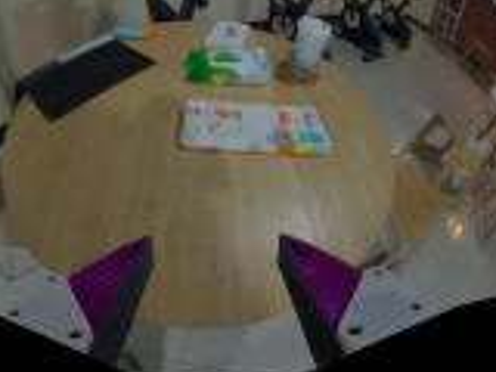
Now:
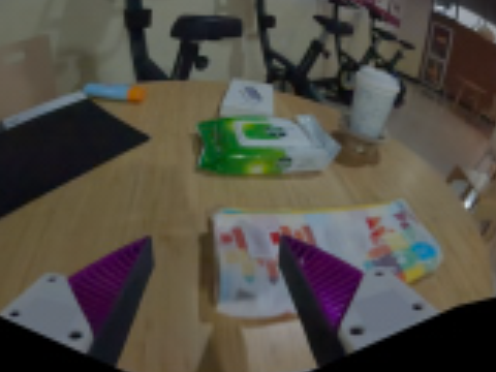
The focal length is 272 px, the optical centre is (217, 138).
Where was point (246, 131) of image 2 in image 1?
[215, 57]
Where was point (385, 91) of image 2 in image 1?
[317, 36]
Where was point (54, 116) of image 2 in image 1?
[93, 52]
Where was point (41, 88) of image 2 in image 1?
[69, 29]
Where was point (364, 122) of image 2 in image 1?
[302, 55]
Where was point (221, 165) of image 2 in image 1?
[197, 78]
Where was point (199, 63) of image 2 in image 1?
[201, 4]
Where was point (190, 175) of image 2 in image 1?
[179, 83]
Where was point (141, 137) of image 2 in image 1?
[150, 62]
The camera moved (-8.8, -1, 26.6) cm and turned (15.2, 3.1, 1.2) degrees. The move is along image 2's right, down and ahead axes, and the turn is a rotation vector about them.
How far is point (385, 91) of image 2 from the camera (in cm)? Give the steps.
Same point in image 1: (317, 36)
Lens distortion: too large to triangulate
Estimated depth ≈ 40.4 cm
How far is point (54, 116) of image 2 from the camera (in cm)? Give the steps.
Same point in image 1: (93, 52)
Lens distortion: too large to triangulate
Estimated depth ≈ 44.8 cm
